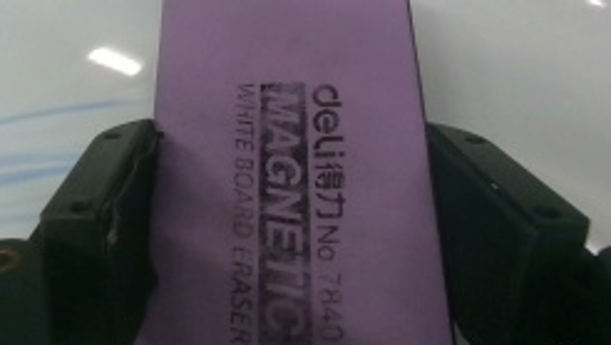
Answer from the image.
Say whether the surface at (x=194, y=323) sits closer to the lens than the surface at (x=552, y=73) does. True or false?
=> true
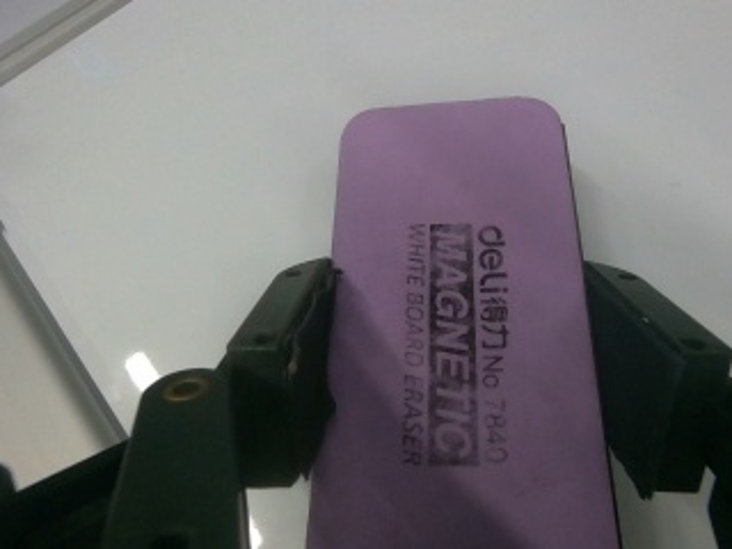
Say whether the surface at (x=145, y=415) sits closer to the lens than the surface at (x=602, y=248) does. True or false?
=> true
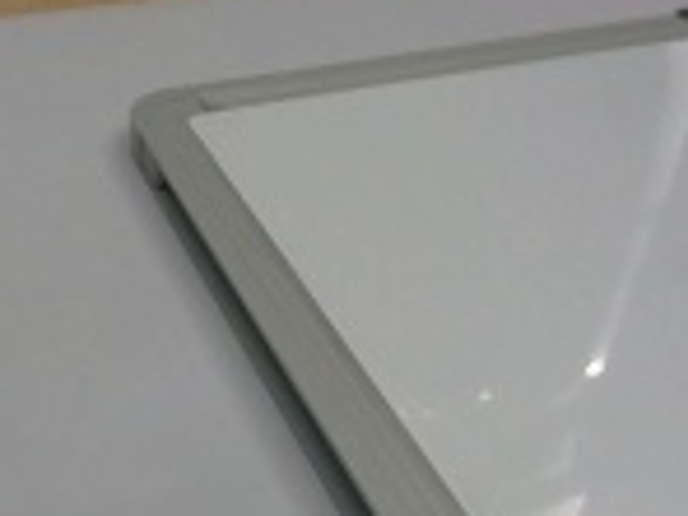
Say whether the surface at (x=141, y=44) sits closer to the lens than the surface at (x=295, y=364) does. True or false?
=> false
